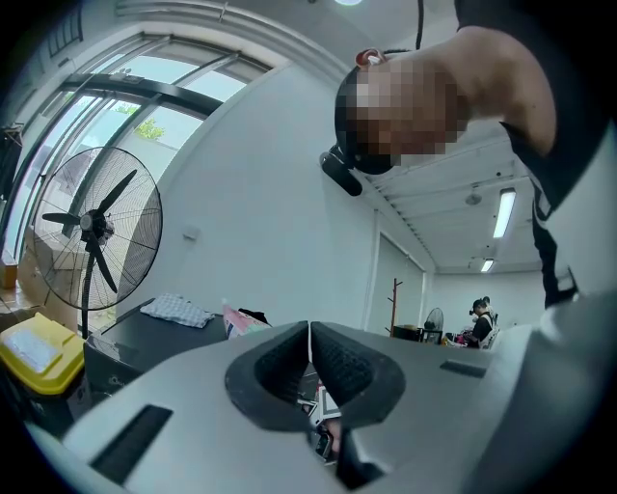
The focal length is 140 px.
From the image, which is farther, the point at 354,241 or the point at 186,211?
the point at 354,241

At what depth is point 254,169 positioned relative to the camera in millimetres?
1168

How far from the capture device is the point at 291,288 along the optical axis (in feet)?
4.214

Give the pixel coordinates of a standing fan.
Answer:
(93,227)

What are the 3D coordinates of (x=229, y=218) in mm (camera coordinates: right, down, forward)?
(-608, -226, 1037)

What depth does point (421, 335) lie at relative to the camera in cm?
221.7

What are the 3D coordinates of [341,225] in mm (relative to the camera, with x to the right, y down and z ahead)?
(404, -269, 1713)

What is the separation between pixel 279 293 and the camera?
1215mm

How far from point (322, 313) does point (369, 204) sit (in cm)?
172.9

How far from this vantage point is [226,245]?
1.008m

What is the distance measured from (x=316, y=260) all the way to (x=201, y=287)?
1.033 meters

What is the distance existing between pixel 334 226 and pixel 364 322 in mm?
1412

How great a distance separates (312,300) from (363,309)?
35.89 inches

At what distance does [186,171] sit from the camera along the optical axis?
0.853m

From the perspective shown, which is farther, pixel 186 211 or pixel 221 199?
pixel 221 199

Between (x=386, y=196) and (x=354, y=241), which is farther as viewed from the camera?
(x=386, y=196)

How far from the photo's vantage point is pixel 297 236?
1361 millimetres

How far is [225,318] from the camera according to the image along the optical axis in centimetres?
48.4
